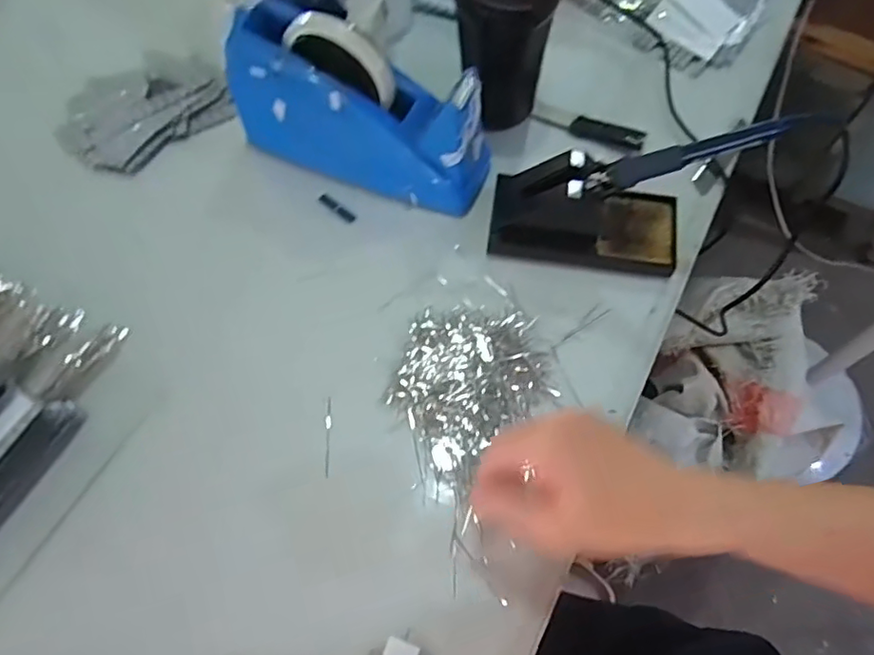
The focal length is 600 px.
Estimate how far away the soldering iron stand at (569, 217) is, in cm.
49.2
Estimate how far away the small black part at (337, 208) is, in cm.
52.5
